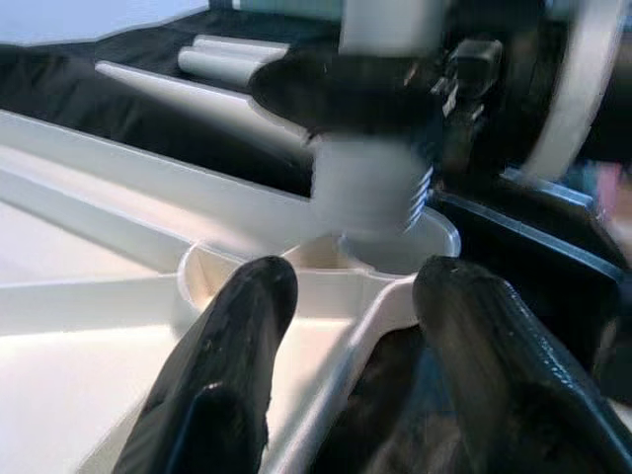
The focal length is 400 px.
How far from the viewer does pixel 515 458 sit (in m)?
0.062

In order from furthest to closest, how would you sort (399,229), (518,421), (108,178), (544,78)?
(108,178) → (399,229) → (544,78) → (518,421)

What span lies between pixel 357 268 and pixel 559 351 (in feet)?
0.351

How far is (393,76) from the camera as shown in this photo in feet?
0.382

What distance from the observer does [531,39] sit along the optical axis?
111 millimetres

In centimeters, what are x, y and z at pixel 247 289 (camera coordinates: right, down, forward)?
(-1.4, 1.0, 7.9)

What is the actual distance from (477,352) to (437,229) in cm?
11.0

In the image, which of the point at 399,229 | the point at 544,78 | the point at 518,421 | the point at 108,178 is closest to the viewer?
the point at 518,421

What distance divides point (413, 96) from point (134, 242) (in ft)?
0.468

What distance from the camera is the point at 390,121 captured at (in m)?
0.121

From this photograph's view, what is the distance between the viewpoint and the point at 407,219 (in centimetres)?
15.8

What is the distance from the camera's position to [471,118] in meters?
0.122

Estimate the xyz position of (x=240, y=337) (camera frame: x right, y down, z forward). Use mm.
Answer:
(-13, 17, 67)

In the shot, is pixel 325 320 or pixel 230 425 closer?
pixel 230 425

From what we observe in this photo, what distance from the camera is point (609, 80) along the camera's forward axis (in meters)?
0.113

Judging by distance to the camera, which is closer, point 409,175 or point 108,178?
point 409,175

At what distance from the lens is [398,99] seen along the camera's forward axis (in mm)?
117

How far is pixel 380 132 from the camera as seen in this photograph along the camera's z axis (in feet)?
0.410

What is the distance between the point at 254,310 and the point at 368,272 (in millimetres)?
93

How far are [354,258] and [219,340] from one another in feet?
0.378

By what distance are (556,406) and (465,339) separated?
0.063ft

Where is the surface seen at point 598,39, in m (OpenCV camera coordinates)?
(0.073, -0.052, 0.106)

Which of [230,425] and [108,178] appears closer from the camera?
[230,425]
